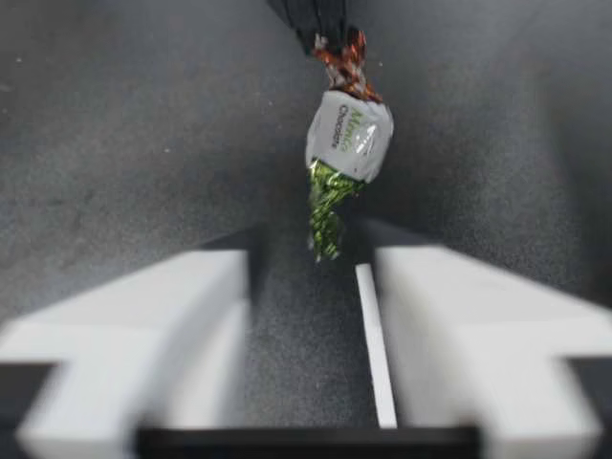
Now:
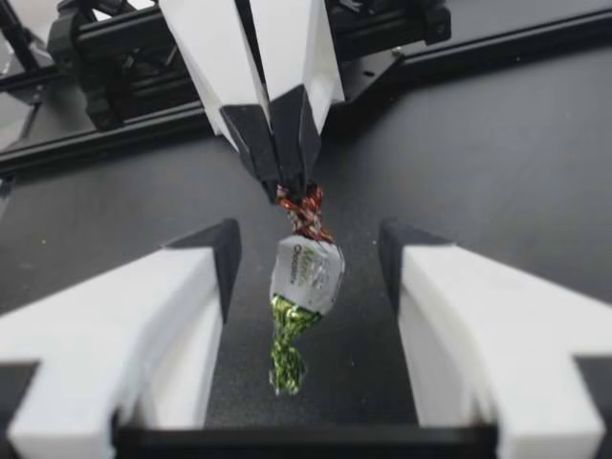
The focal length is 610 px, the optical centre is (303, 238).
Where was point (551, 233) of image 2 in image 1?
[572, 55]
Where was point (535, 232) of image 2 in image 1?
[556, 54]
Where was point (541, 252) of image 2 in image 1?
[560, 77]
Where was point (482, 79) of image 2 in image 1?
out of view
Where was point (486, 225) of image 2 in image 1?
[503, 44]
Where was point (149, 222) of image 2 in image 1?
[133, 38]
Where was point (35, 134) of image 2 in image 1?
out of view
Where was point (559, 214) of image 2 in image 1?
[583, 33]
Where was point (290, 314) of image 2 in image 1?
[331, 181]
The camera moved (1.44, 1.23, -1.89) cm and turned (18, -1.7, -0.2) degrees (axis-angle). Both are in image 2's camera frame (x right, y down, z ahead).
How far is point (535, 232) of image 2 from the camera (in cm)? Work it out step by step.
Same point in image 1: (556, 54)
Lens distortion: small
Corrected for the turn = (556, 54) rotated by (-18, 1.7, 0.2) degrees = (567, 251)
Parallax in x = 567 - 535 = 32 px
Pixels from centre = 567 - 303 = 264 px
Depth = (focal length * move right - pixels from centre * move ahead) / parallax = (610 * 1.44 - 264 * (-1.89)) / 32 = (878.4 - (-498.96)) / 32 = 1377.36 / 32 = 43.0 cm
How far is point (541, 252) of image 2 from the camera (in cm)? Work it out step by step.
Same point in image 1: (560, 77)
Lens distortion: small
Corrected for the turn = (560, 77) rotated by (-18, 1.7, 0.2) degrees = (573, 272)
Parallax in x = 573 - 541 = 32 px
Pixels from centre = 573 - 303 = 270 px
Depth = (focal length * move right - pixels from centre * move ahead) / parallax = (610 * 1.44 - 270 * (-1.89)) / 32 = (878.4 - (-510.3)) / 32 = 1388.7 / 32 = 43.4 cm
